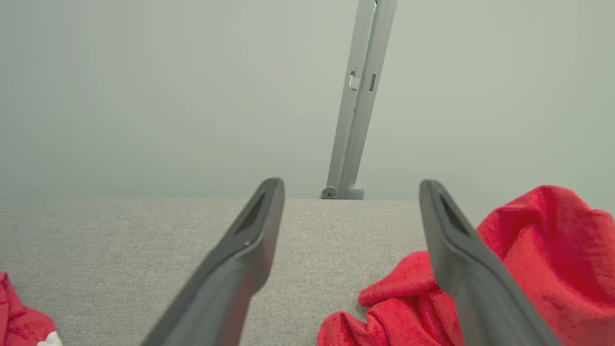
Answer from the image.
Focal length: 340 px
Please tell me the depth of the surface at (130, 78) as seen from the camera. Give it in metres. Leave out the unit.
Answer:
0.620
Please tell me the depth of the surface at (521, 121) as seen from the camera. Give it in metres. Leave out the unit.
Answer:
0.807
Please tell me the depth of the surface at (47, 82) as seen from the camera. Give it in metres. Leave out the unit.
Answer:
0.600
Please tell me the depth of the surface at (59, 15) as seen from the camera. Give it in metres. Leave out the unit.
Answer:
0.560
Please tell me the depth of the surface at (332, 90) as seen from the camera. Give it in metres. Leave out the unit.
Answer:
0.692
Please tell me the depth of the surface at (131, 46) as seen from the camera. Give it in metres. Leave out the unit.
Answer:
0.598
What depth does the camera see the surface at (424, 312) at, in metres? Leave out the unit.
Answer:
0.238
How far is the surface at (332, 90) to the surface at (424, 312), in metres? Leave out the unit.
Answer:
0.529
